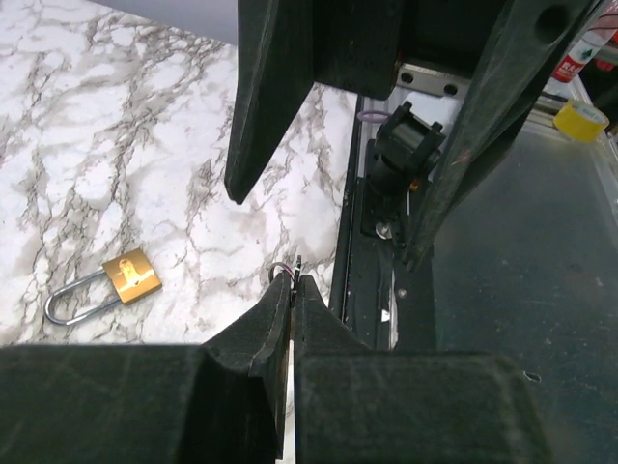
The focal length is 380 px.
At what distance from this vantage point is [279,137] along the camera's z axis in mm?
163

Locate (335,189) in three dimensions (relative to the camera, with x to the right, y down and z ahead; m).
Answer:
(0.037, -0.072, 0.586)

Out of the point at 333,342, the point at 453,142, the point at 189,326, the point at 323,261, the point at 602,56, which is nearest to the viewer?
the point at 333,342

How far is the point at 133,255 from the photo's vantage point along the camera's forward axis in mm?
440

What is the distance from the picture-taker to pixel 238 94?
5.28 inches

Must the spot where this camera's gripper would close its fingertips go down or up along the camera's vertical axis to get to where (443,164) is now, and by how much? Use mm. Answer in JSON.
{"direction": "up", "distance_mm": 41}

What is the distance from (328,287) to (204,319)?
0.525ft

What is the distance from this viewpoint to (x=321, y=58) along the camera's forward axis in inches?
6.72

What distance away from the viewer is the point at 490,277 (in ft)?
1.845

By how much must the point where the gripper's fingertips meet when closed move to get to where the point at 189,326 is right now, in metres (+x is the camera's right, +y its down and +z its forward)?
(-0.132, 0.083, 0.278)

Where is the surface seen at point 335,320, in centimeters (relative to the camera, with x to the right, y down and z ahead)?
(0.6, 2.2, 9.7)

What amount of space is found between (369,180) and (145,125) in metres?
0.352

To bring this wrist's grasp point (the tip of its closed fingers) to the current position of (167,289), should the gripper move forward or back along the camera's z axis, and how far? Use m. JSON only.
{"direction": "forward", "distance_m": 0.294}

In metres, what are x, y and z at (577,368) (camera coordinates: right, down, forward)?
(0.366, 0.181, 0.514)

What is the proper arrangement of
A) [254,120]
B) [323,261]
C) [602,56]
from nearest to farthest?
[254,120], [323,261], [602,56]

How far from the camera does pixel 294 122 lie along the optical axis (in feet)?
2.117

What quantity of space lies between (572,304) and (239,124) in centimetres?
62.4

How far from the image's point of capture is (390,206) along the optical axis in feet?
1.914

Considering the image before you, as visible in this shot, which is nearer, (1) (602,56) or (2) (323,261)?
(2) (323,261)

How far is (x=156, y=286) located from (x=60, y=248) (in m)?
0.125

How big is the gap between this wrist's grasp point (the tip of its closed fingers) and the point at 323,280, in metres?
0.351

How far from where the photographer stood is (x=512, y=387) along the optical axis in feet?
0.107

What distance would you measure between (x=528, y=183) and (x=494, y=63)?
0.692 m

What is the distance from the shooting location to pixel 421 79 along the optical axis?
0.166m

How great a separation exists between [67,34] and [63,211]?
0.370m
